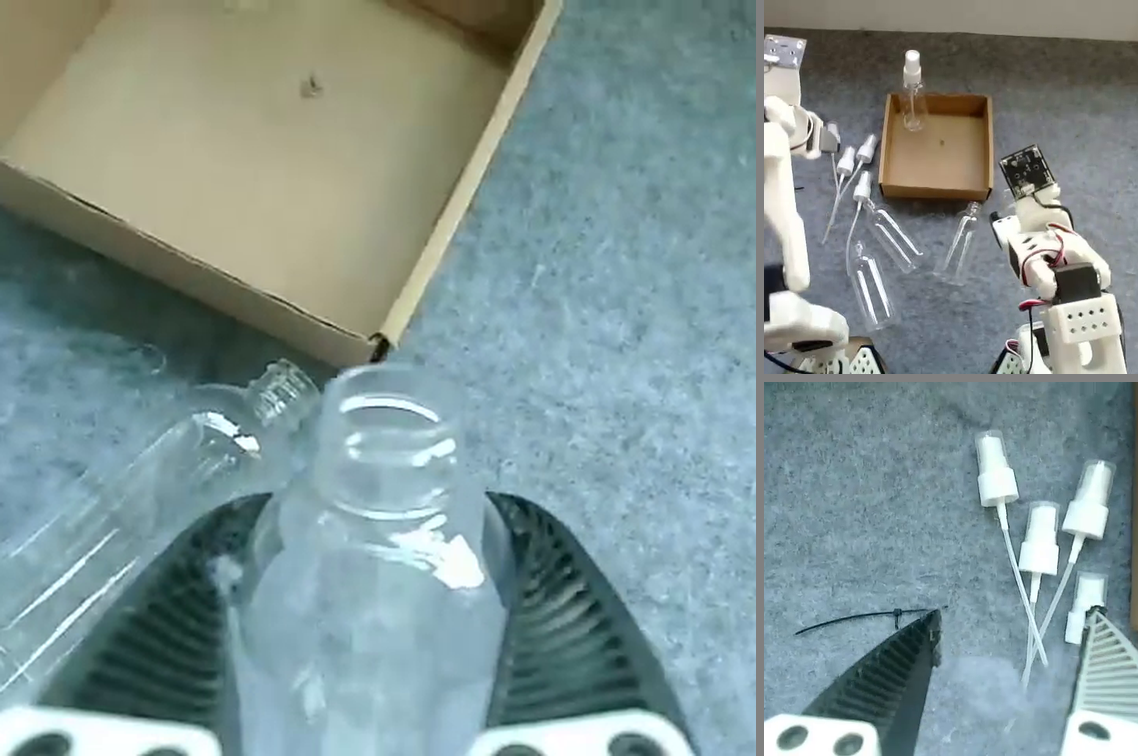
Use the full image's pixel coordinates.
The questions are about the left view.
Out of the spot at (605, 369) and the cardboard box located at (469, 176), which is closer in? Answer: the cardboard box located at (469, 176)
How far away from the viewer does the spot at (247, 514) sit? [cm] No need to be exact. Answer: 11 cm
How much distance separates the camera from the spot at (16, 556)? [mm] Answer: 205 mm
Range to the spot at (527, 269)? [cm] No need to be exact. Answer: 25 cm
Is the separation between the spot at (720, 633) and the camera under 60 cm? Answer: yes
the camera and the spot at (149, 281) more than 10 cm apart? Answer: yes
